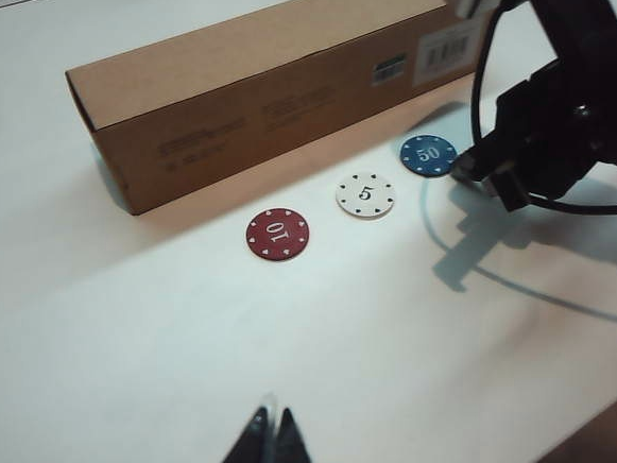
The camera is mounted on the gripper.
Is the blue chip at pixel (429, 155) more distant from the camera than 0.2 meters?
Yep.
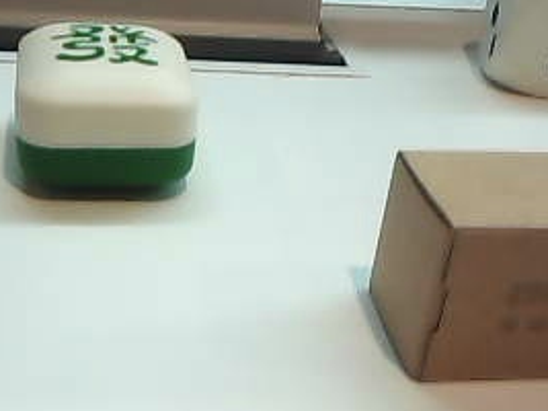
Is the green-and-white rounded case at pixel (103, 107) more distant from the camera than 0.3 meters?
Yep.
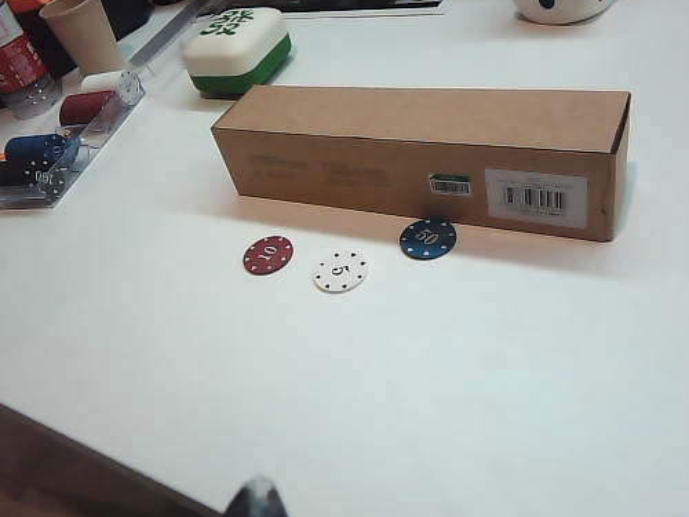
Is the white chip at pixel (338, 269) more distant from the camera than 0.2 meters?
Yep.
